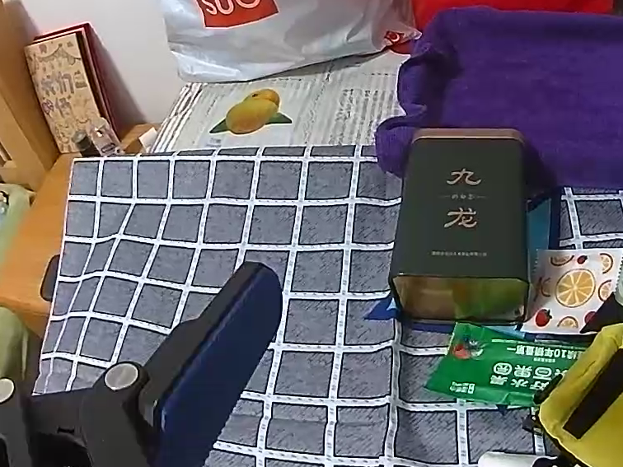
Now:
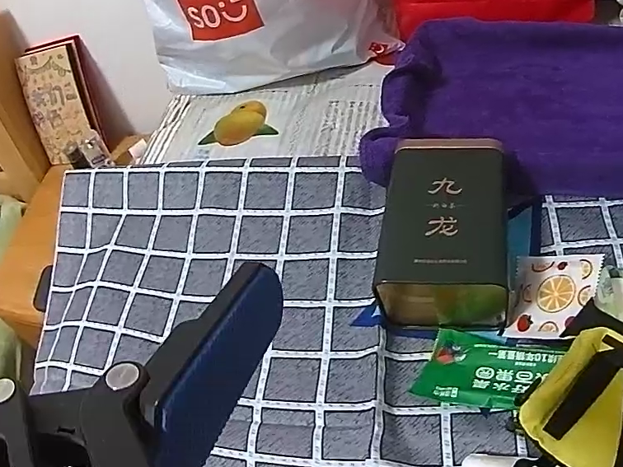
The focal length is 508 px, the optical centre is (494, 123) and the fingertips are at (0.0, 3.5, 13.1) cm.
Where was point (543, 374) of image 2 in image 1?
[563, 371]
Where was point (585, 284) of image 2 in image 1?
[606, 279]
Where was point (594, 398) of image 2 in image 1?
[615, 396]
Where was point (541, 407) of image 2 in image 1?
[561, 405]
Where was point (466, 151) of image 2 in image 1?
[484, 141]
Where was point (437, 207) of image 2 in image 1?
[455, 198]
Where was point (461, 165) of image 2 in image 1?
[479, 156]
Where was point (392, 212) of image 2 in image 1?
[409, 202]
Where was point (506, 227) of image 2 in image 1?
[525, 219]
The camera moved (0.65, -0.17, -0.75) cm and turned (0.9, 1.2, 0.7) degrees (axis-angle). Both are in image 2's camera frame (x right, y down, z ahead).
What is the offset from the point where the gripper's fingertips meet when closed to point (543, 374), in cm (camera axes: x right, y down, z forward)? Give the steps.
Match in image 1: (563, 371)
Lens distortion: too large to triangulate
Depth: about 27.0 cm
Right of the camera: about 2.9 cm
Down from the camera: about 14.7 cm
From the fingertips = (right, down, depth) - fingertips = (2.9, 14.7, 27.0) - (0.0, 3.5, 13.1) = (2.9, 11.2, 13.9) cm
Is that point where the fingertips would close? no
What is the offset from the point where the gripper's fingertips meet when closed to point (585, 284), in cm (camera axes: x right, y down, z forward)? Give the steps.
Match in image 1: (606, 279)
Lens distortion: too large to triangulate
Depth: about 31.3 cm
Right of the camera: about 5.9 cm
Down from the camera: about 10.4 cm
From the fingertips = (right, down, depth) - fingertips = (5.9, 10.4, 31.3) - (0.0, 3.5, 13.1) = (5.9, 6.9, 18.2) cm
Is that point where the fingertips would close? no
